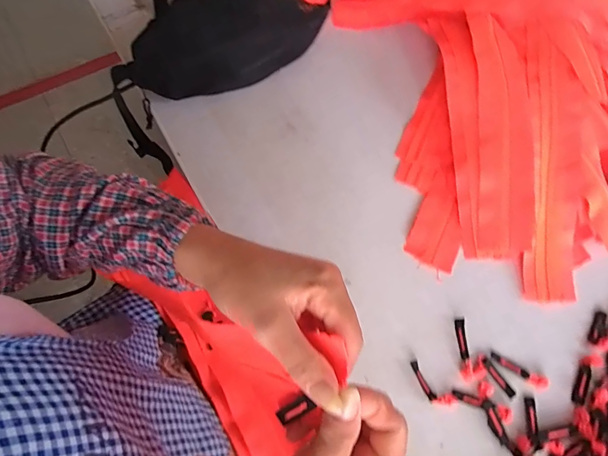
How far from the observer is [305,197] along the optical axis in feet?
1.75

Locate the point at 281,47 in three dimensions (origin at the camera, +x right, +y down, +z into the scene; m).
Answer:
(-0.031, -0.251, 0.556)

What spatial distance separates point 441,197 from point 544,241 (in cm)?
13.1

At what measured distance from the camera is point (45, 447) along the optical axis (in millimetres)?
220

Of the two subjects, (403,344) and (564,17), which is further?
(564,17)

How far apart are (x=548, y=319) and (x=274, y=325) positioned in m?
0.39

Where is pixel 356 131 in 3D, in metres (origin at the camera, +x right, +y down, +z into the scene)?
(0.073, -0.136, 0.561)

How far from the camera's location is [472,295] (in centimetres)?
48.0

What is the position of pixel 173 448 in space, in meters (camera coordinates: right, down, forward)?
(-0.116, 0.196, 0.356)

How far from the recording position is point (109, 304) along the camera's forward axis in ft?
1.59

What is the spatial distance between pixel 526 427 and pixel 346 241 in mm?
280

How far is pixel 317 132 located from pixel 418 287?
0.818ft

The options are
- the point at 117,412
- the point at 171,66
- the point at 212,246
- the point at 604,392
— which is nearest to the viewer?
the point at 212,246

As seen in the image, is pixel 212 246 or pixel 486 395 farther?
pixel 486 395

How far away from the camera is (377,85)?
57.6 centimetres

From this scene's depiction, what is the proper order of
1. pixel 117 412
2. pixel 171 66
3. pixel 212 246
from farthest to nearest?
1. pixel 171 66
2. pixel 117 412
3. pixel 212 246

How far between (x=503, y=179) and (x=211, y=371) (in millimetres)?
424

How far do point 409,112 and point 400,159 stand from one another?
79mm

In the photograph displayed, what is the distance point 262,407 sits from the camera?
45.8cm

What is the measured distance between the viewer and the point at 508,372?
44.9 centimetres

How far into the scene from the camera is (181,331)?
18.78 inches

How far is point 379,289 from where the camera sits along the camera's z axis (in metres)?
0.48

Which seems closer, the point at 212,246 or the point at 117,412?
the point at 212,246
